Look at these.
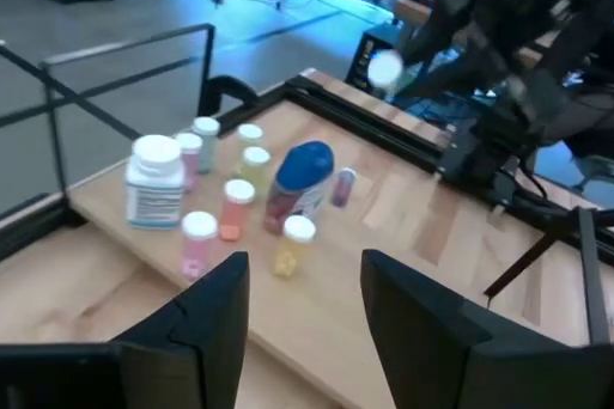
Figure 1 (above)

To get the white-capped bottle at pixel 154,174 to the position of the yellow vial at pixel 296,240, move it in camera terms 11.8 cm to the right, 5.6 cm down and 0.0 cm forward.
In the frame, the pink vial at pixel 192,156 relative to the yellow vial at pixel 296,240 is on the left.
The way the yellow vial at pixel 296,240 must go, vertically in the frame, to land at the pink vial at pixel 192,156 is up.
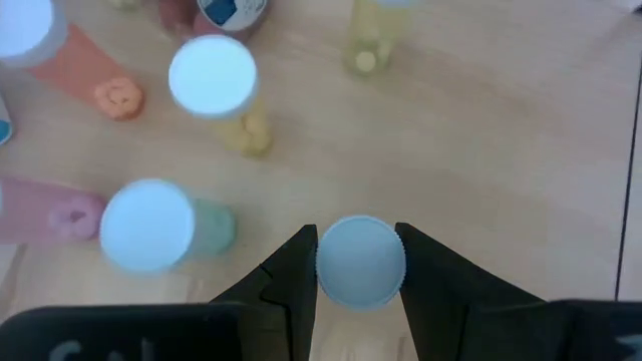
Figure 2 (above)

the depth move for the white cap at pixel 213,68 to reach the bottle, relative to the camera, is farther
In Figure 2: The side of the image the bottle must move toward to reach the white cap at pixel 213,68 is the left.
